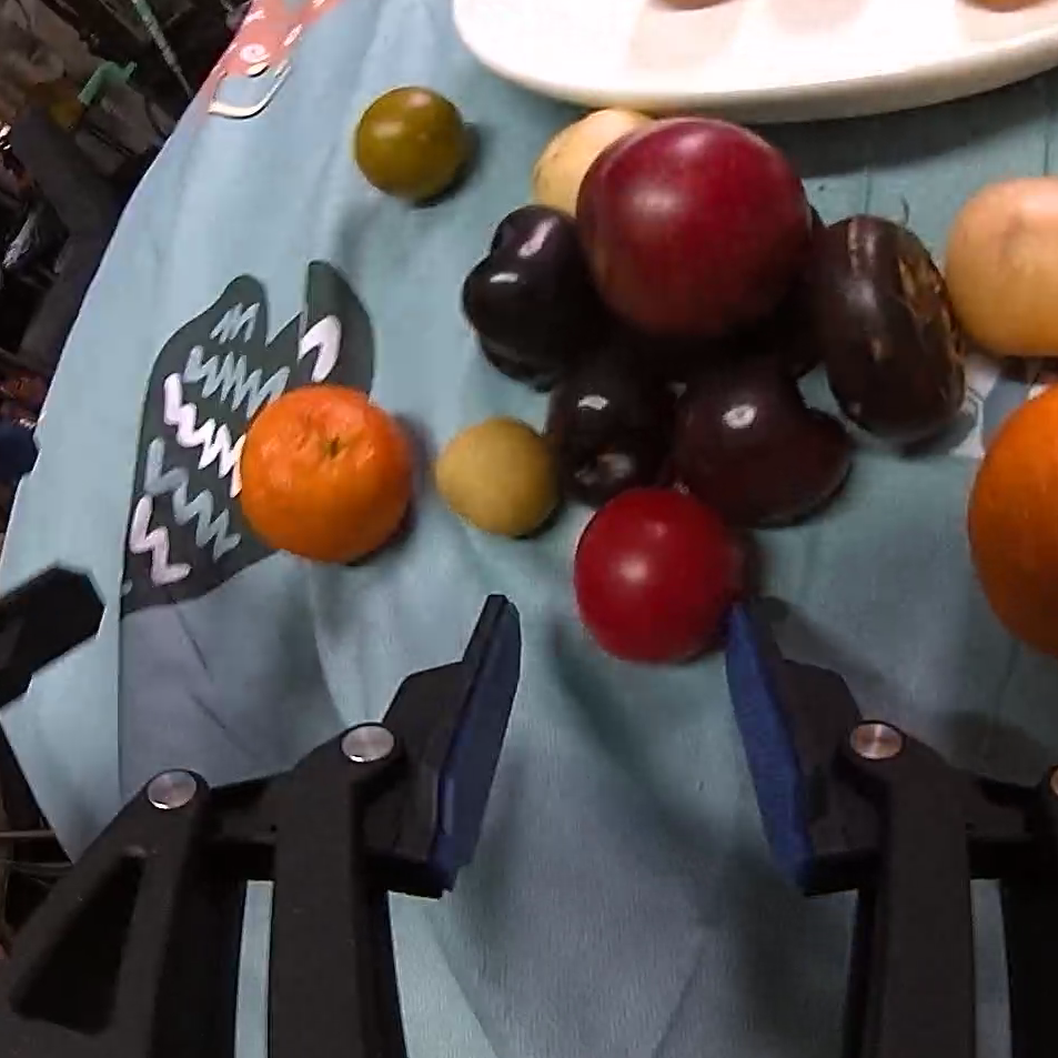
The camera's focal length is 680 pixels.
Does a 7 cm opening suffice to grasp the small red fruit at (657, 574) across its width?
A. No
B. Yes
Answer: B. Yes
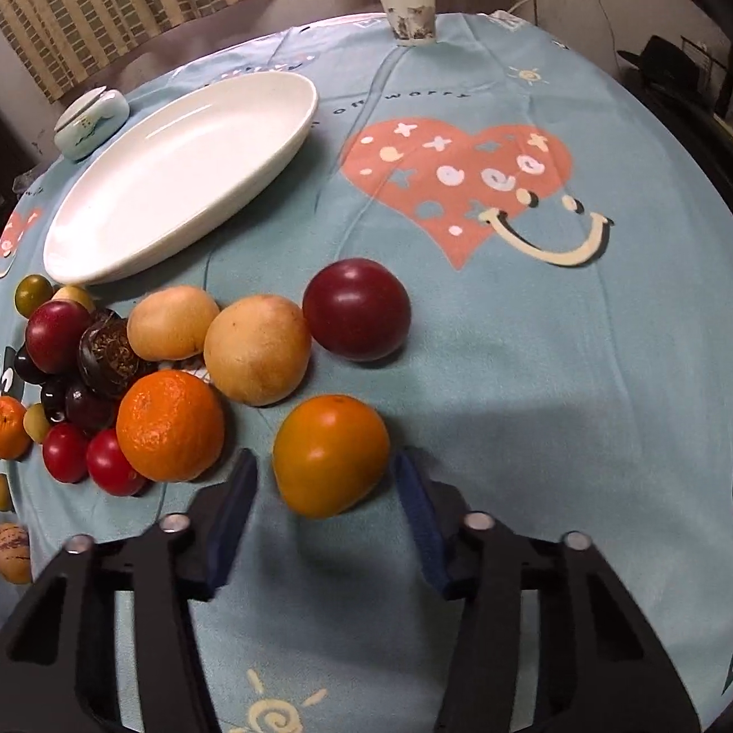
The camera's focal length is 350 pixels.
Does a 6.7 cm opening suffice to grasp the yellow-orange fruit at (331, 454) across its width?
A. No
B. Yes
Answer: B. Yes
